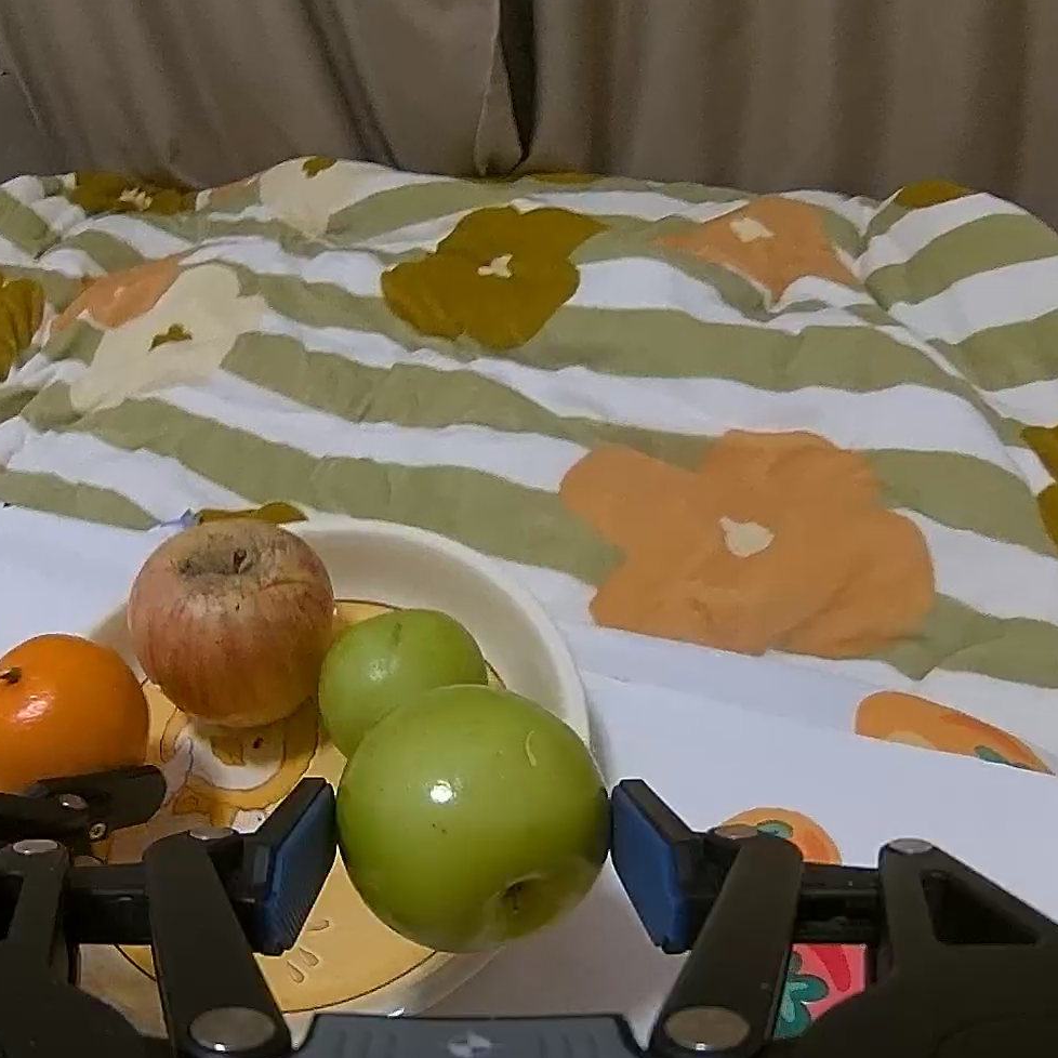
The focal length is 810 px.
distance from the small orange at x=61, y=706 to the apple at x=468, y=809: 142 millimetres
breadth of the apple at x=468, y=809: 45 millimetres
depth of the apple at x=468, y=809: 120 millimetres
